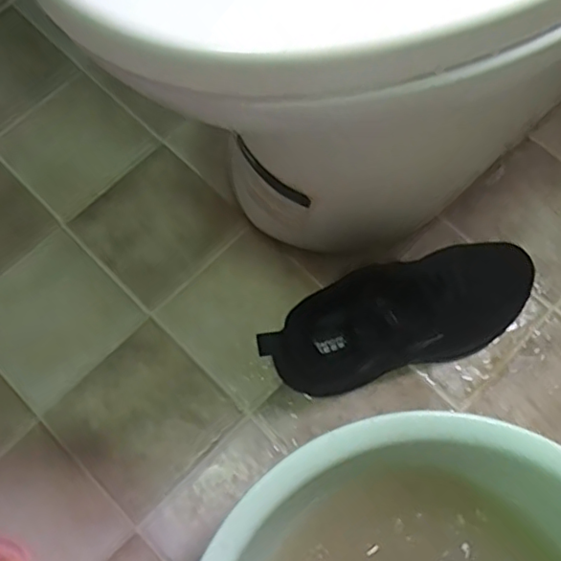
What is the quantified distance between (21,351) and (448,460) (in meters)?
0.444

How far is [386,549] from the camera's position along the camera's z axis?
523mm

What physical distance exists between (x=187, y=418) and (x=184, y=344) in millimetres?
77

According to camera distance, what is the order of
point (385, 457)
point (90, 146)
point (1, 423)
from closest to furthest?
point (385, 457), point (1, 423), point (90, 146)

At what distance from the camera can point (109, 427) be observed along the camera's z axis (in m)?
0.600

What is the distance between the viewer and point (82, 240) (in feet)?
2.207

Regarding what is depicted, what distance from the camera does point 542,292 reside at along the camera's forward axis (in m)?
0.648

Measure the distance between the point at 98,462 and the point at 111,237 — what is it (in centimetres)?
24.3

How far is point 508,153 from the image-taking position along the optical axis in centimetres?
69.8

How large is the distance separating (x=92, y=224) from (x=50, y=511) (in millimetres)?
304

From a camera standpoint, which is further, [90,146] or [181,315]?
[90,146]

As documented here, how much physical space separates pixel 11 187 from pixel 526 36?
0.604 meters

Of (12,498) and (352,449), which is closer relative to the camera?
(352,449)

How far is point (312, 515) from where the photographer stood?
52.5 cm

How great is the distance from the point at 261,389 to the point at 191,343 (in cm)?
8.8

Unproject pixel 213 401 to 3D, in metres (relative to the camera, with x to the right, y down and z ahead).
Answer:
(-0.067, 0.122, 0.601)

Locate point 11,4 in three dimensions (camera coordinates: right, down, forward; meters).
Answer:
(-0.375, -0.385, 0.831)

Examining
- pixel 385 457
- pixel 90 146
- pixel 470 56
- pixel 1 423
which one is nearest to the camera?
pixel 470 56

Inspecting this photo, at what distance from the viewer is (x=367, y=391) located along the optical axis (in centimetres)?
61.6

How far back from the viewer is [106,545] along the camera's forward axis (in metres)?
0.572

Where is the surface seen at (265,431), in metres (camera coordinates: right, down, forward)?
(-0.015, 0.154, 0.609)

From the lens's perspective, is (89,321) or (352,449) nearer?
(352,449)

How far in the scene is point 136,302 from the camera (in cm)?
64.6
